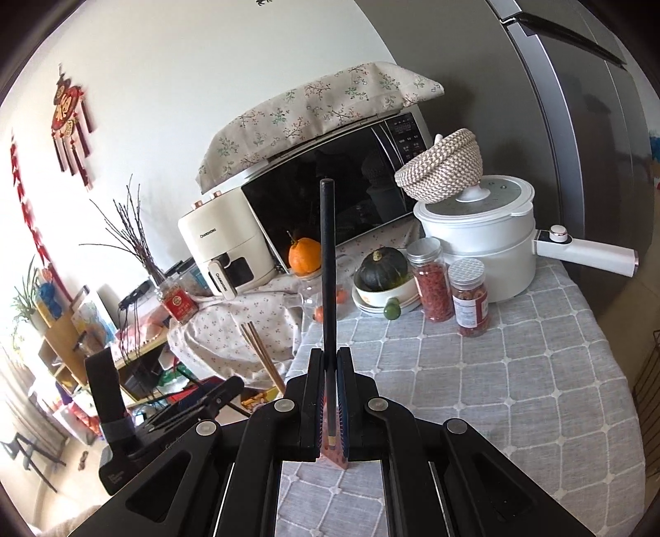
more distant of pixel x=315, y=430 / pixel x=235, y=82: pixel x=235, y=82
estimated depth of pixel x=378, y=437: 69 mm
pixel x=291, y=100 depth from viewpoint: 429 mm
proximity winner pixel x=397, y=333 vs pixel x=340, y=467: pixel x=340, y=467
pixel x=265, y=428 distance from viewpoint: 67 mm
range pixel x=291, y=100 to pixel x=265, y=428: 580 mm
